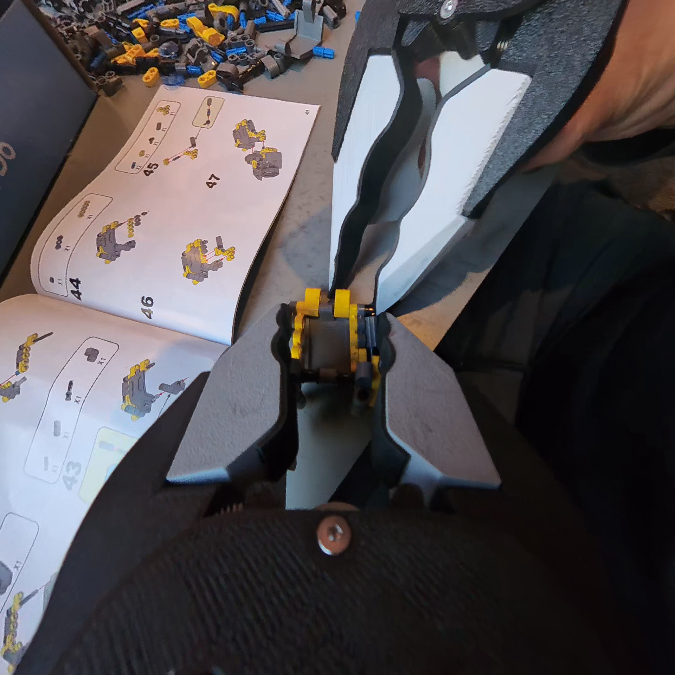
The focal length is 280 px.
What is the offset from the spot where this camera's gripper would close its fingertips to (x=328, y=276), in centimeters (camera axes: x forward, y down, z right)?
(1.4, -2.1, -0.5)

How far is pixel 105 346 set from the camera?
0.145 metres

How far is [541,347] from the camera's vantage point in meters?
0.241

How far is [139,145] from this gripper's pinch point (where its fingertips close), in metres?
0.189

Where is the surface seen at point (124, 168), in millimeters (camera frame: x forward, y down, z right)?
(191, -114, -143)

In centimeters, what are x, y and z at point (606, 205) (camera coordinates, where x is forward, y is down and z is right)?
(26.0, -12.1, 24.7)

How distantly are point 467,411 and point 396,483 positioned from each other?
27mm

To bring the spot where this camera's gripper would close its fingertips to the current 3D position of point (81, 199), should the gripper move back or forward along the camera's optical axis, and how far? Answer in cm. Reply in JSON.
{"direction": "forward", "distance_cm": 2.4}

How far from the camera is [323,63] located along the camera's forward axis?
214 millimetres

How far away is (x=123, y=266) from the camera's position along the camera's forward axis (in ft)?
0.520

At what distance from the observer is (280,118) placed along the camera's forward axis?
0.657 feet

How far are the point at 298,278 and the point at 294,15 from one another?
227 mm

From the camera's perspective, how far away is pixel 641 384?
0.482 ft

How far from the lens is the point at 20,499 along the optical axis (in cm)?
13.2

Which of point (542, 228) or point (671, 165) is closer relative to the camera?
point (542, 228)

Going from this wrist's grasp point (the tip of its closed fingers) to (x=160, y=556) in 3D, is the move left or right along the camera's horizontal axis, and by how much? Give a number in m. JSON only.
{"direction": "left", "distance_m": 0.029}

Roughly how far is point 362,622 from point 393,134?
5.88 inches

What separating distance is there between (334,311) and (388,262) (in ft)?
0.129

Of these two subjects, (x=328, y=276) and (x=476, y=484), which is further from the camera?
(x=328, y=276)

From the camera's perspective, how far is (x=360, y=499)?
0.443 feet

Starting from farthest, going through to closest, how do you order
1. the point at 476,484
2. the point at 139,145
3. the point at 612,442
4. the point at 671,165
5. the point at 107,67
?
the point at 671,165
the point at 107,67
the point at 139,145
the point at 612,442
the point at 476,484

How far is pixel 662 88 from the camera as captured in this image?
0.109 m

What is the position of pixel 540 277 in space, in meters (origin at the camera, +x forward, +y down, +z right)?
(0.250, -0.053, 0.179)

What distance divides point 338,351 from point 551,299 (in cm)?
21.4

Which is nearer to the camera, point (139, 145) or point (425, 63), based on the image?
point (425, 63)

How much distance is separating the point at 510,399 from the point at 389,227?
0.169 meters

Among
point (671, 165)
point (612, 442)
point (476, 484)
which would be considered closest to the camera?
point (476, 484)
